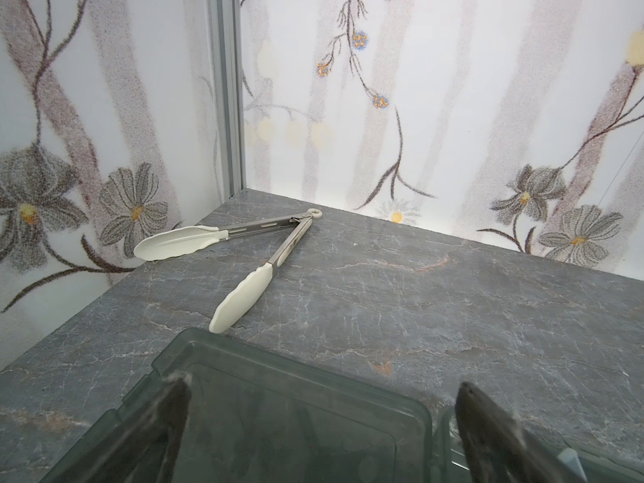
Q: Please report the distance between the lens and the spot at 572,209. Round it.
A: 43cm.
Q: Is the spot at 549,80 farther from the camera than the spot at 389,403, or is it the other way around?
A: The spot at 549,80.
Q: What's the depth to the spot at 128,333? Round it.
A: 24cm.
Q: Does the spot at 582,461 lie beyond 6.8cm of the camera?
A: Yes.
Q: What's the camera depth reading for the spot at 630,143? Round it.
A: 38cm.
